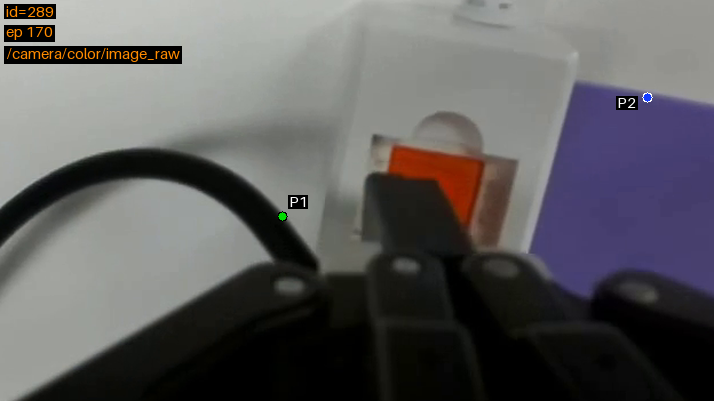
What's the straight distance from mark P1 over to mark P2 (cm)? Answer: 10.2
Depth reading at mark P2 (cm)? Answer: 23.3
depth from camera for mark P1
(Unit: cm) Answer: 21.7
